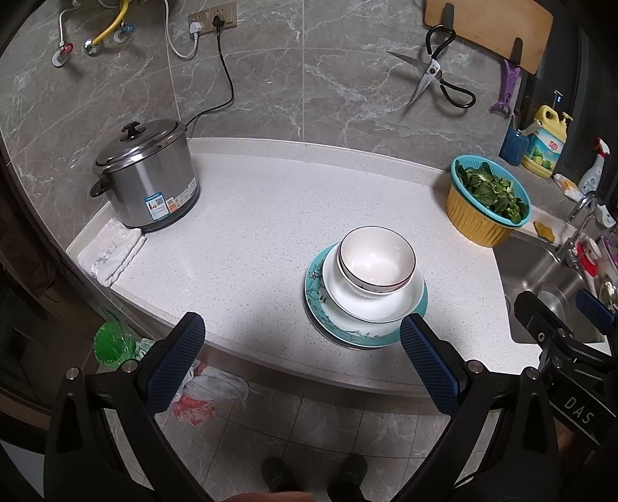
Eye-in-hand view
### How far does the camera sit from the teal plate @ (338, 323)? [millimetres]
Estimated at 343 mm.

### How far does the camera sit from the white bowl @ (378, 260)? [millimetres]
Estimated at 381 mm.

### How far does the camera sit from the steel rice cooker @ (145, 171)? [millimetres]
Estimated at 395 mm.

### How far does the camera sit from the white plate @ (393, 307)? [millimetres]
Estimated at 344 mm.

### For a 50 mm opening, is the white bowl @ (378, 260) narrow enough? Write 1 for yes and 0 for no.
0

